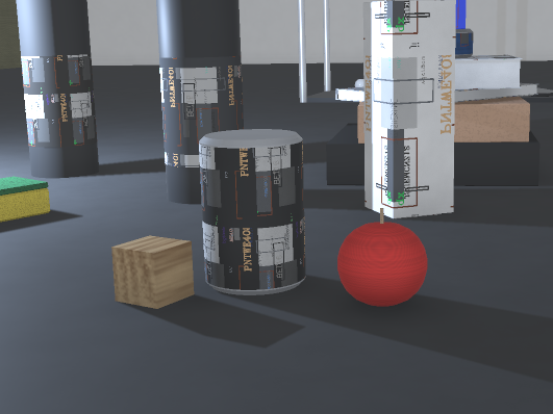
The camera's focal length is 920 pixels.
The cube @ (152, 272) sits 0.618 m from the camera.
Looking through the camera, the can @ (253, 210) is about 0.630 m away.
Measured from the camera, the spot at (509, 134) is 1.037 m away.
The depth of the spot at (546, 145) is 1.375 m.
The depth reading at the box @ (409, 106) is 0.868 m.
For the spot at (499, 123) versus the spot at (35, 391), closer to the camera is the spot at (35, 391).
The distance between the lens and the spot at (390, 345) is 0.536 m.
